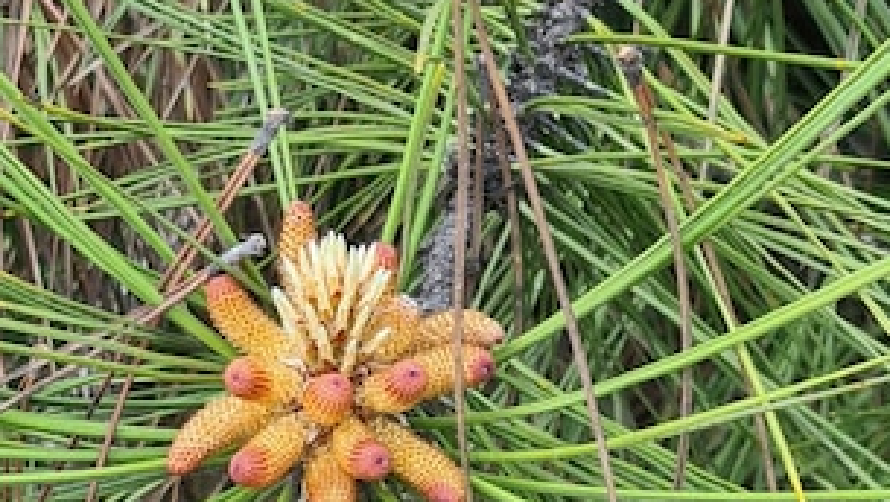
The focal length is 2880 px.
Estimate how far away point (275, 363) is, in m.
0.506
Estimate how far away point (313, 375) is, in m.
0.505
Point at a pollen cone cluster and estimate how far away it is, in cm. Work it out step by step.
Location: (334, 377)
Opposite edges: (170, 459), (480, 313)
Size in the image = √((480 − 170)² + (459 − 313)²) = 343 px
True size ≈ 6.0 cm
Distance = focal length × true size ÷ size in the image = 2880 × 6.0 ÷ 343 = 50.4 cm
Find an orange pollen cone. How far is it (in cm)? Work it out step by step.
Location: (214, 430)
Opposite edges: (167, 462), (258, 404)
Size in the image = √((258 − 167)² + (462 − 404)²) = 108 px
True size ≈ 1.9 cm
Distance = focal length × true size ÷ size in the image = 2880 × 1.9 ÷ 108 = 50.7 cm
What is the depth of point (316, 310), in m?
0.503
